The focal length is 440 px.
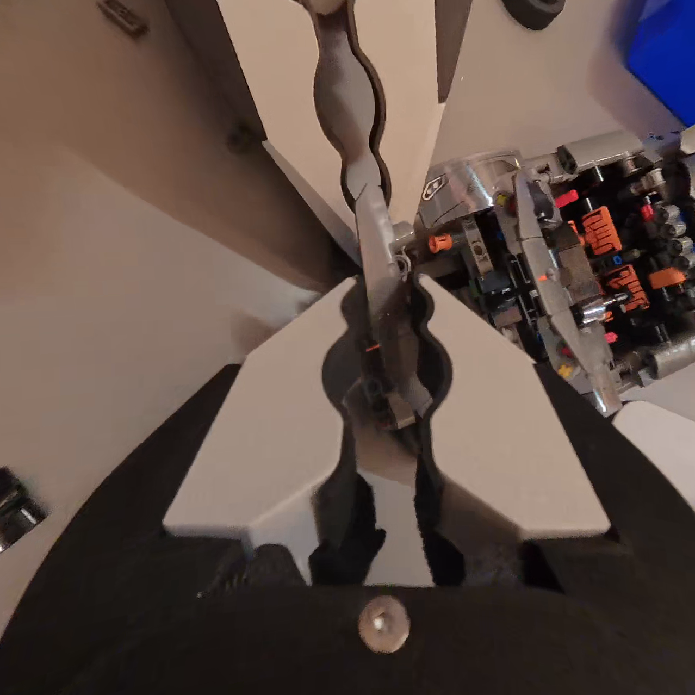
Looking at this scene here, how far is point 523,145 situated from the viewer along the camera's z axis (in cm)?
24.6

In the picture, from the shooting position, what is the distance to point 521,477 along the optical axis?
0.07m

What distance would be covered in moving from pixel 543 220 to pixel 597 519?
12.2cm

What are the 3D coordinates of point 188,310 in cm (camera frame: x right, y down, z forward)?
(-6.0, -1.5, 17.4)

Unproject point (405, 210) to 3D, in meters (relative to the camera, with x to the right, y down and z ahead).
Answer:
(0.023, -0.052, 0.162)

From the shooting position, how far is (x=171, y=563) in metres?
0.06

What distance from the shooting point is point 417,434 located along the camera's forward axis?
18.9 cm

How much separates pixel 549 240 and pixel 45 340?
7.32 inches

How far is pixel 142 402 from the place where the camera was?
0.540ft

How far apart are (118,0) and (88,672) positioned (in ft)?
0.76

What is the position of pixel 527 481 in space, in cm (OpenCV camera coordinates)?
(2.9, 2.1, 6.9)

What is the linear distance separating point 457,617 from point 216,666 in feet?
0.09

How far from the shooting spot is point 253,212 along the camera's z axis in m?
0.19

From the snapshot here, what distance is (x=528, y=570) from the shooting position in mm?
62

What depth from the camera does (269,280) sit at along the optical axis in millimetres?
186

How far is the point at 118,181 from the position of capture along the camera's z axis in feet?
0.57

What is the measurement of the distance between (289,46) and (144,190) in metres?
0.08
